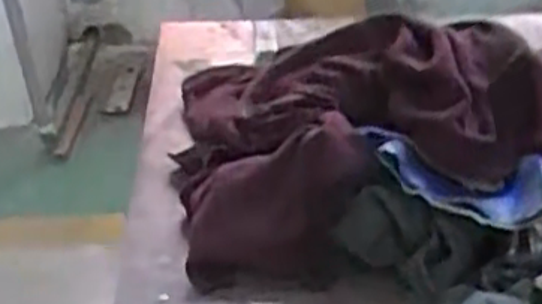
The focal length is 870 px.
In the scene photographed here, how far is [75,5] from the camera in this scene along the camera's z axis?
2.353m

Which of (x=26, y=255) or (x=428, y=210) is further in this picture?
(x=26, y=255)

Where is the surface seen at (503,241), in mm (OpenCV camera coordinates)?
(152, 59, 563)

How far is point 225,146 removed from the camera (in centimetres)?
65.8

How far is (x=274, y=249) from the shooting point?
58.7 centimetres

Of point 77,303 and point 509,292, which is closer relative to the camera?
point 509,292

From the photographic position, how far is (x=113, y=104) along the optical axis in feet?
7.605

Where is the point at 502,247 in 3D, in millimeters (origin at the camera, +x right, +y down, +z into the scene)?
(151, 62, 563)

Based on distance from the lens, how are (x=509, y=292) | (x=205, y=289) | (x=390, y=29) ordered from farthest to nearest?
(x=390, y=29) > (x=205, y=289) > (x=509, y=292)

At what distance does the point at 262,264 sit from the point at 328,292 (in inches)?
1.92

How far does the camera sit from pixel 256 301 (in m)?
0.582

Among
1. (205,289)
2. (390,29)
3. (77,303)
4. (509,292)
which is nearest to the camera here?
(509,292)

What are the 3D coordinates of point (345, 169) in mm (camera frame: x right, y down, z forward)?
(50, 12, 583)

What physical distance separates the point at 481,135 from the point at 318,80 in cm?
13.1

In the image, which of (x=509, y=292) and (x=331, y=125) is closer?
(x=509, y=292)

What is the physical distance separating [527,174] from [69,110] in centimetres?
191.0

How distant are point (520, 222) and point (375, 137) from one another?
0.115 meters

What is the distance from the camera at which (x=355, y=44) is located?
0.691 metres

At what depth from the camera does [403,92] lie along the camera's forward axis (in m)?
0.626

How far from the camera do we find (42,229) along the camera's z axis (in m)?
1.575

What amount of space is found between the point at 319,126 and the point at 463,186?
0.356 feet

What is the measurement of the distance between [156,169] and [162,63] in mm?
189

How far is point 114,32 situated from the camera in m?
2.139
